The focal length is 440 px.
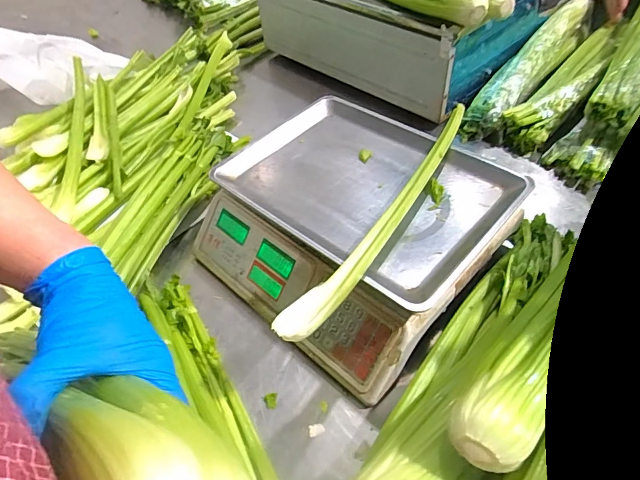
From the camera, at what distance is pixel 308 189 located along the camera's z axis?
57.5 cm

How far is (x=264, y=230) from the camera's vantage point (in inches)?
21.87

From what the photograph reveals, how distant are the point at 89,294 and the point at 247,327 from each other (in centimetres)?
28.8

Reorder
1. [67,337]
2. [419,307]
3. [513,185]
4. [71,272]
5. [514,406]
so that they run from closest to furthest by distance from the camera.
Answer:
[67,337], [71,272], [514,406], [419,307], [513,185]

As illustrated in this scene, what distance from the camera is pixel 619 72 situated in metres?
0.679

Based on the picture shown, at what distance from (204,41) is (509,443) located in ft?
3.404

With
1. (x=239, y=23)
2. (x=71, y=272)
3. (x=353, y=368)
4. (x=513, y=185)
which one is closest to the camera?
(x=71, y=272)

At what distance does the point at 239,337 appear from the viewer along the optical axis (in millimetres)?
557

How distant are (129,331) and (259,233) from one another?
0.939 ft

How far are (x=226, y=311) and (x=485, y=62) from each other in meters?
0.638

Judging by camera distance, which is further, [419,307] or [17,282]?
[419,307]

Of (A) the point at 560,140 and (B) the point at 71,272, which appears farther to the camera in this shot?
(A) the point at 560,140

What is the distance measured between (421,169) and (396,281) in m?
0.154

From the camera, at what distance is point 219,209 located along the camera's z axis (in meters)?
0.606

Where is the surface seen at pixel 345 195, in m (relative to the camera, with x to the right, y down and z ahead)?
(0.032, -0.057, 0.561)

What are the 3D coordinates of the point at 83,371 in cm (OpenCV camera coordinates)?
(-13.8, 7.6, 25.8)

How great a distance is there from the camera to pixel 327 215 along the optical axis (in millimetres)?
541

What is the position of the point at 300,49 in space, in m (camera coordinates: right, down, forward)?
(-0.043, -0.412, 0.957)

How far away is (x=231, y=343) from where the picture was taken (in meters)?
0.556

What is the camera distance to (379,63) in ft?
2.648

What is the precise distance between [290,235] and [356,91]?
0.469 m

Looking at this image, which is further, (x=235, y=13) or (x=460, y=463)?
(x=235, y=13)

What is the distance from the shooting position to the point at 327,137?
2.123 feet
